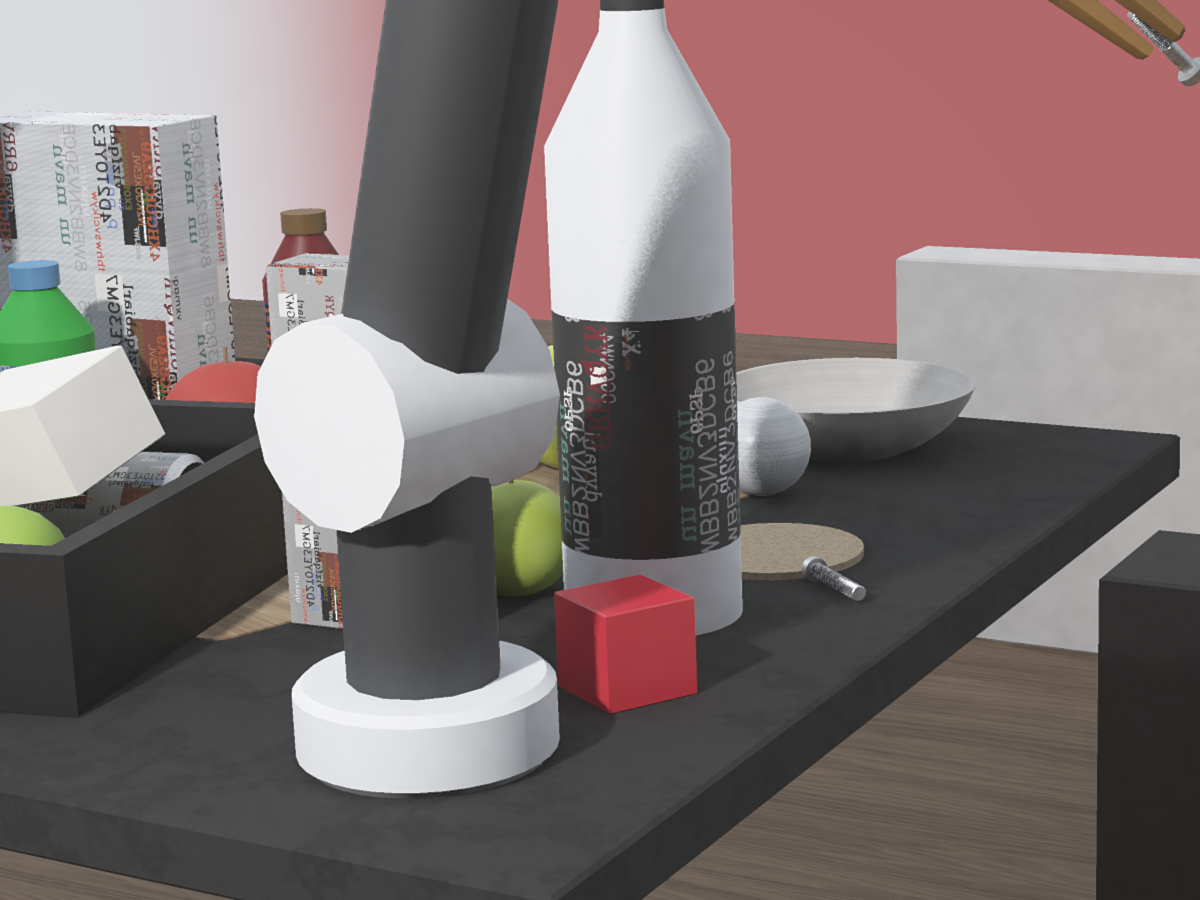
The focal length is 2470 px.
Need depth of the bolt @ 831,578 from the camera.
4.1 ft.
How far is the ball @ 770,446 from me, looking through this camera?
4.6 ft.
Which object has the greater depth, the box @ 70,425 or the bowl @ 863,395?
The bowl.
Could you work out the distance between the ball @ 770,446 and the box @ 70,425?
1.3 ft.
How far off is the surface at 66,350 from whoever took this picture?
4.8 ft.
